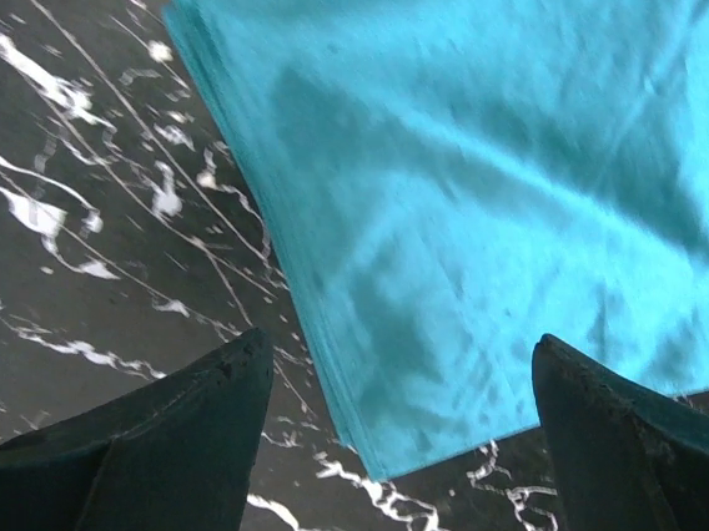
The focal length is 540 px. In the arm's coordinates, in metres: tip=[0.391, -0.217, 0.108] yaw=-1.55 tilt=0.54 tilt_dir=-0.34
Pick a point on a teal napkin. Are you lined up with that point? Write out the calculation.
Teal napkin: at (512, 131)
Going straight down, the gripper lands at: (358, 237)
Gap right in the image ≈ 0.067 m
Gap up in the image ≈ 0.044 m
Image right, in the arm's axes = (cos(yaw), sin(yaw)) = (cos(-1.55), sin(-1.55)) = (0.021, -1.000)
Image up, in the arm's axes = (-sin(yaw), cos(yaw)) = (1.000, 0.021)
Move = gap right × image right + gap up × image up = 0.067 × (0.021, -1.000) + 0.044 × (1.000, 0.021) = (0.045, -0.066) m
Goal = tip + move = (0.391, -0.217) + (0.045, -0.066) = (0.436, -0.283) m
Length of the move = √(0.045² + (-0.066)²) = 0.080 m
Lined up (within 0.02 m)? 0.080 ≥ 0.02, so no
